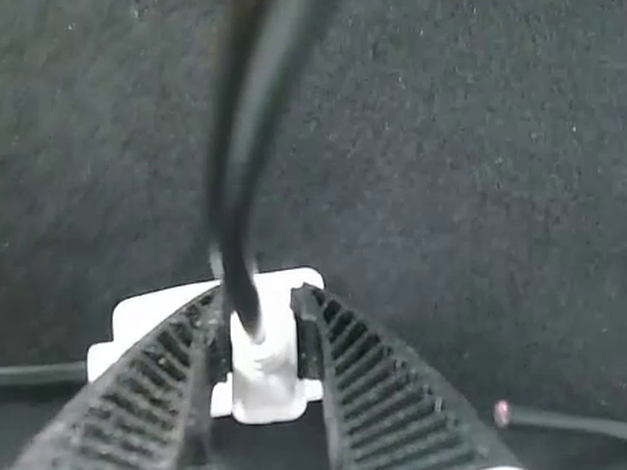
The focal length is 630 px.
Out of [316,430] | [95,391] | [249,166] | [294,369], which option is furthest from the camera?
[316,430]

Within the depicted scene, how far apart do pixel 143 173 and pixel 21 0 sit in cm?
5.4

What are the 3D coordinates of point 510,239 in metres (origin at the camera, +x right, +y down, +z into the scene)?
(0.050, 0.001, 0.158)

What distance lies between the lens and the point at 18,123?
0.156 metres

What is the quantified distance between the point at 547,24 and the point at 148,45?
107 millimetres

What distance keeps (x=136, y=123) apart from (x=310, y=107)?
0.044m

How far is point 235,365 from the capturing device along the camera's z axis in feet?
0.410

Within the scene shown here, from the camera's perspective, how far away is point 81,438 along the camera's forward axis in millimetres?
90

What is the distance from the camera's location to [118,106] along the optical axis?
0.158 metres

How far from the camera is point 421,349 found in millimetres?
152

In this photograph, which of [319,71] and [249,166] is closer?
[249,166]

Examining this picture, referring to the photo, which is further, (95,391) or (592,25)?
(592,25)

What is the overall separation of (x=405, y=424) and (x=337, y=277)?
0.063 m

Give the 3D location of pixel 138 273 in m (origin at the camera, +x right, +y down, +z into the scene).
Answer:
(-0.042, 0.009, 0.152)

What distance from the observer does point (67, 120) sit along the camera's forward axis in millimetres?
157

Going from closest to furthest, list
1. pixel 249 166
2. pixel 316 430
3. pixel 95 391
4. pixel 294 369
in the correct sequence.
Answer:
1. pixel 249 166
2. pixel 95 391
3. pixel 294 369
4. pixel 316 430

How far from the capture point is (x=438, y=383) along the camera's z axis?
0.102m

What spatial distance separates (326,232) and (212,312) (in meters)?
0.043

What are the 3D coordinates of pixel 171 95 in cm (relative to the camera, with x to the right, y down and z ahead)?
(-3.6, -3.5, 16.0)

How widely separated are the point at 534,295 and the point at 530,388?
0.023m

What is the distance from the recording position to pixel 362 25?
16.6 cm

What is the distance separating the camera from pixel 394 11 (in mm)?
167

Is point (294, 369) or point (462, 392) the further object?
point (462, 392)
